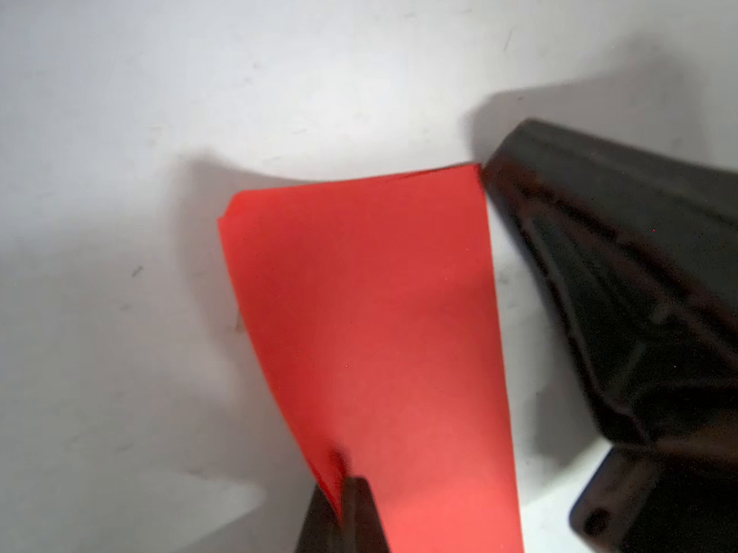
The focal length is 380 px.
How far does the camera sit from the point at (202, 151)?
7.6 centimetres
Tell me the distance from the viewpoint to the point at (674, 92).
11.6 centimetres
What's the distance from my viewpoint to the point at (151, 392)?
7.9 centimetres
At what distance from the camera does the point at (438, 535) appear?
10.7 centimetres
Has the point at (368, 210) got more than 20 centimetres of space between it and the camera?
No
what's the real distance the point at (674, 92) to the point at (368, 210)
9.9 centimetres
